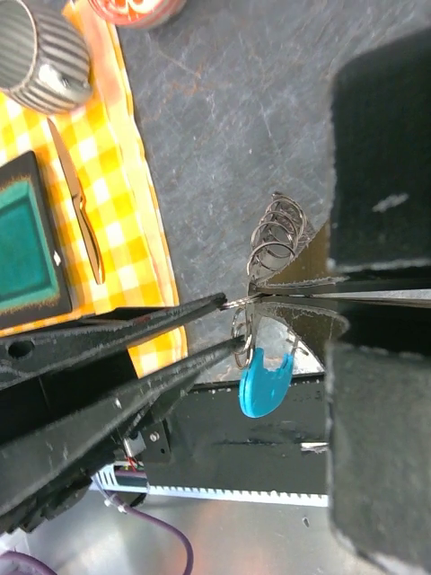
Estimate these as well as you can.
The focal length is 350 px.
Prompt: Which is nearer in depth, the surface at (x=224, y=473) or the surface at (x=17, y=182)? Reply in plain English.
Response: Should be the surface at (x=224, y=473).

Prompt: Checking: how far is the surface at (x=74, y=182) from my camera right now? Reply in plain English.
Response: I'd say 16.7in.

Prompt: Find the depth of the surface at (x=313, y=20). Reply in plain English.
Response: It's roughly 11.5in from the lens.

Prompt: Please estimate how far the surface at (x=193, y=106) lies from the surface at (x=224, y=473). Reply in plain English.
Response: Straight line: 15.3in.

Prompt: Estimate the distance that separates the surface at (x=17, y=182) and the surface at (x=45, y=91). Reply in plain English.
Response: Around 5.7in, point to point.

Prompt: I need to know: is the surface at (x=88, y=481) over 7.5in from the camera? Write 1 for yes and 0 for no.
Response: 1

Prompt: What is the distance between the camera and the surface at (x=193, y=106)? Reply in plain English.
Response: Its depth is about 13.7in.

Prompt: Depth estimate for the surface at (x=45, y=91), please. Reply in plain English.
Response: It's roughly 13.9in from the lens.

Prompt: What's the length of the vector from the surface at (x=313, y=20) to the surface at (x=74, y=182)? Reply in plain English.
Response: Somewhere around 11.9in.

